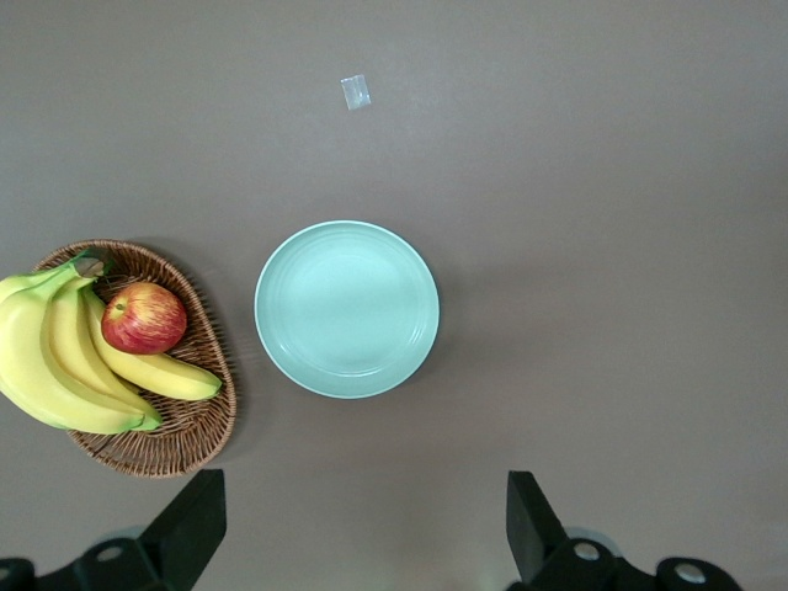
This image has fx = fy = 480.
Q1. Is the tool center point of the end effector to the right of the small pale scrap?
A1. Yep.

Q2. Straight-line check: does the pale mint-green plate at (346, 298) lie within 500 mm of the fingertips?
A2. Yep.

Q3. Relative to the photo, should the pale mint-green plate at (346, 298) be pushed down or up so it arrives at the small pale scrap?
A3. up

